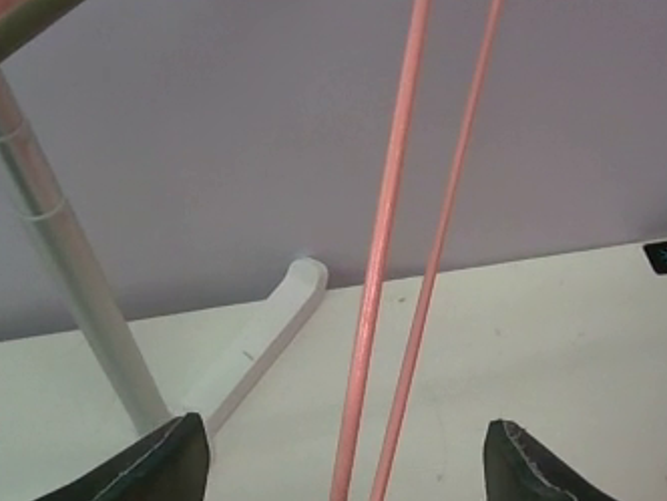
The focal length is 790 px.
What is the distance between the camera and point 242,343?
23.48 inches

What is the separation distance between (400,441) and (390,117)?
225 mm

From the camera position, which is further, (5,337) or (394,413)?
(5,337)

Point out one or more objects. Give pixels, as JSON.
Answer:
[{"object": "wire hanger", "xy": [380, 290]}]

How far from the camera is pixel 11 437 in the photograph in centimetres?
57.9

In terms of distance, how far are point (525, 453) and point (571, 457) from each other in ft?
1.48

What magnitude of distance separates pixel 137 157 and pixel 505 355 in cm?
30.2

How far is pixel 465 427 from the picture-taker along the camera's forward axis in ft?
1.82

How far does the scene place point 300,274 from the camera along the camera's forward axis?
2.074ft

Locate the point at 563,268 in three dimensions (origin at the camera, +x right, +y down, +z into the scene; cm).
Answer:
(19.1, 1.5, 64.6)

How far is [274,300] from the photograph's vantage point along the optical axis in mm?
620

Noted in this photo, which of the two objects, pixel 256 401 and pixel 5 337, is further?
pixel 5 337

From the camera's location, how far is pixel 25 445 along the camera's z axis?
574 mm

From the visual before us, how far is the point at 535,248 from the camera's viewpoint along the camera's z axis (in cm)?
65.7

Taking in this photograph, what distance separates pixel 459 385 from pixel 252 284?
191 millimetres

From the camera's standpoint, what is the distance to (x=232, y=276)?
643 mm

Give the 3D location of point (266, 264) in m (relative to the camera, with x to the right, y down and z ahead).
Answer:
(-0.053, 0.012, 0.638)

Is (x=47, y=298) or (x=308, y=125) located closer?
(x=308, y=125)
